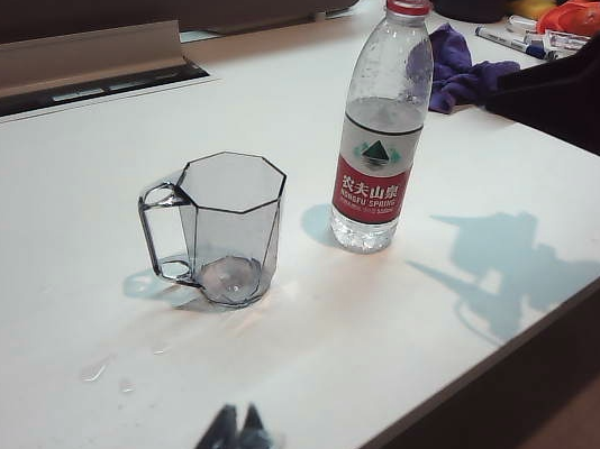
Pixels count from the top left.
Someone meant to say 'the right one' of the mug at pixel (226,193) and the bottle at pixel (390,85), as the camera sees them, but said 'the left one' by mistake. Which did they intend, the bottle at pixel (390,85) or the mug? the bottle
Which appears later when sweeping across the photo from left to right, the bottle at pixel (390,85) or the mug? the bottle
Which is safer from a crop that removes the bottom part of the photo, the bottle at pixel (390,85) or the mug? the bottle
